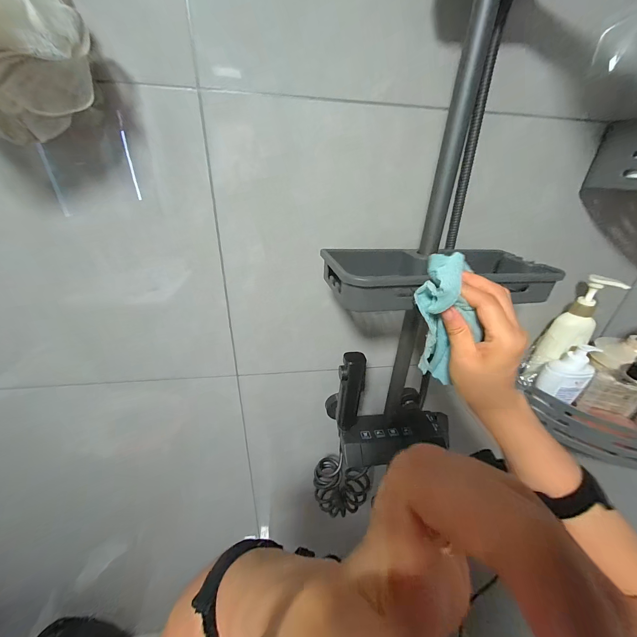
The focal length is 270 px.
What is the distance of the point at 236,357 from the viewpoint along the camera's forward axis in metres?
0.474

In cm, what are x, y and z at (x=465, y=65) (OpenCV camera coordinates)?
(14.9, -25.7, 27.6)

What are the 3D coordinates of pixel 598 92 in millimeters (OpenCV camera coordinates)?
(371, -298, 359)

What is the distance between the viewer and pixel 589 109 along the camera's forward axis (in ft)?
1.197

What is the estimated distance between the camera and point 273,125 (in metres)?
0.324

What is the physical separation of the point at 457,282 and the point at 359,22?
29.7 centimetres

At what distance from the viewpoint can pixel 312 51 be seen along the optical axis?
0.293 m

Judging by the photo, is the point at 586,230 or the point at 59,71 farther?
the point at 586,230

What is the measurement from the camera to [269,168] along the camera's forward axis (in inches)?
13.76

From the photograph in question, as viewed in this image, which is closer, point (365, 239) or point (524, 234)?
point (365, 239)

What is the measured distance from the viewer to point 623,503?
53.1cm

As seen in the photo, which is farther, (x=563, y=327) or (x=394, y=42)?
(x=563, y=327)

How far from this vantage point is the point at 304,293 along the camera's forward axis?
44.5 centimetres

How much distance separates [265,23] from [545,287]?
1.413ft

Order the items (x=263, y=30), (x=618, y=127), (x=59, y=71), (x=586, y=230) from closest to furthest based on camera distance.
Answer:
(x=59, y=71), (x=263, y=30), (x=618, y=127), (x=586, y=230)

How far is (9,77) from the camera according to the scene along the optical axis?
0.728ft

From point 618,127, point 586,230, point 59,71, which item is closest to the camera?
point 59,71

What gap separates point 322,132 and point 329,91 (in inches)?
1.57

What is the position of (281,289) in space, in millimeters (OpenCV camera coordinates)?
(-60, -48, 440)

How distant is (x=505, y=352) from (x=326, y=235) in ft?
0.877

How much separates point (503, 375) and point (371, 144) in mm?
306

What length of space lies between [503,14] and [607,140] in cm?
23.0

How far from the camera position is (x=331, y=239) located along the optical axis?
1.305 feet
